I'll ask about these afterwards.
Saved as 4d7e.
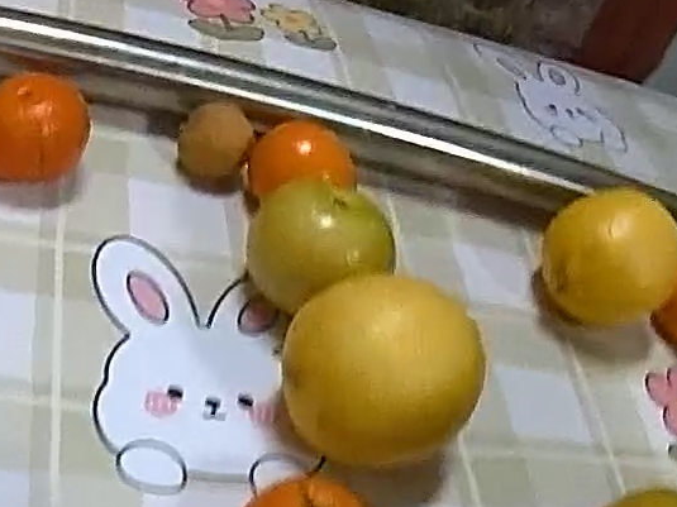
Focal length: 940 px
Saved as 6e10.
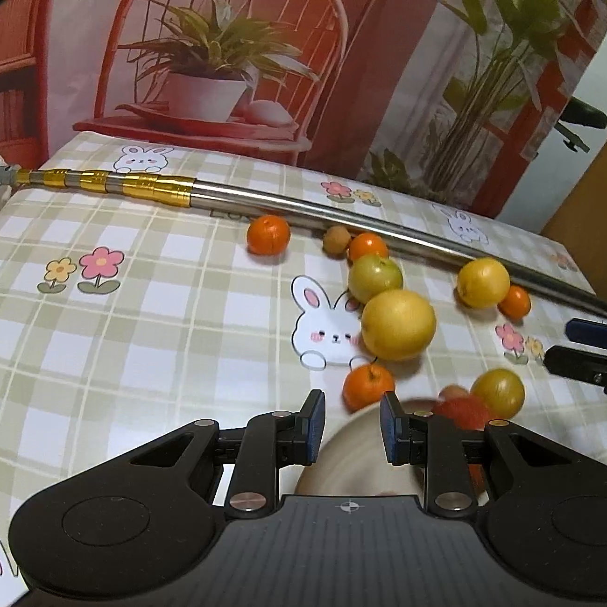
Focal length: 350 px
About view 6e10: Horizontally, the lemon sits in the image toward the right.
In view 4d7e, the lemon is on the right.
